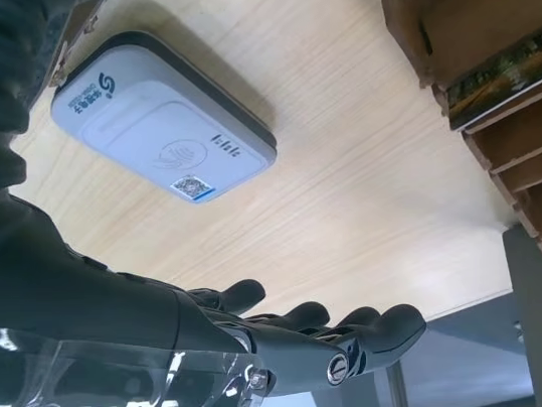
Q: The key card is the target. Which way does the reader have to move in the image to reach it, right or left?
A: right
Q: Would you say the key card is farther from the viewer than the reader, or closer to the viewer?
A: closer
